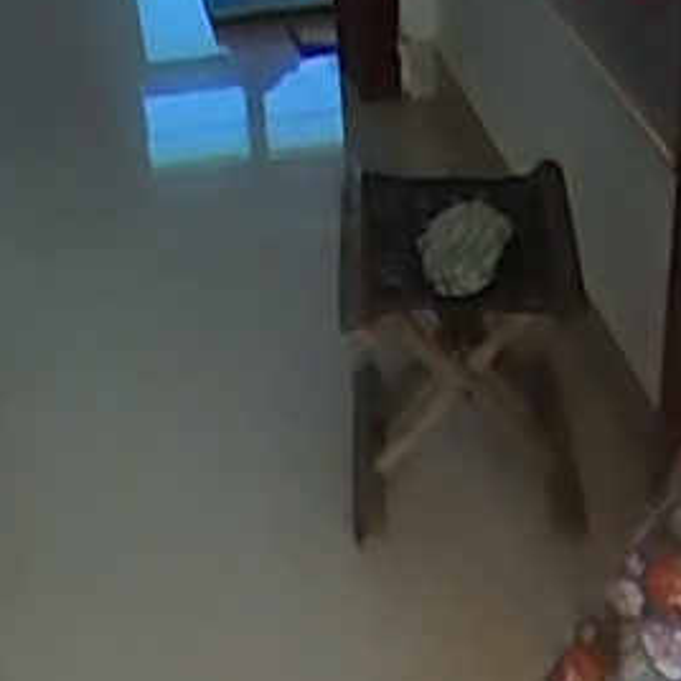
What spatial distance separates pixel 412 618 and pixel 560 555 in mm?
191

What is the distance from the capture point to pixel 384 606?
69.53 inches

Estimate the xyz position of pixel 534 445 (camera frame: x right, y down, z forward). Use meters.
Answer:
(0.230, 0.125, 1.771)

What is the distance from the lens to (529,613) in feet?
5.837

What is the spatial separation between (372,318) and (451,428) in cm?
23.9

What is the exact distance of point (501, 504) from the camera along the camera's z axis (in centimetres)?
177.7

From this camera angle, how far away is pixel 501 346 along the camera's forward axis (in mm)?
1767

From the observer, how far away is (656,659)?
426 millimetres

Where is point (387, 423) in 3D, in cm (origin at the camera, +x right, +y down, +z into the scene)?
(5.9, 10.3, 187.3)

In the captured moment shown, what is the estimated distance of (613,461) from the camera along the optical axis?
5.835ft

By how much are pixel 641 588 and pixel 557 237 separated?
1.345 m

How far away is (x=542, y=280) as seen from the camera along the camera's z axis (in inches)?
67.90

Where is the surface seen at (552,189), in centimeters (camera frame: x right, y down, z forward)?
(25.5, -18.2, 179.9)

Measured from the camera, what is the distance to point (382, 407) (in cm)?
188.7

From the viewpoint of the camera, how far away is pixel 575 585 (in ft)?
5.871
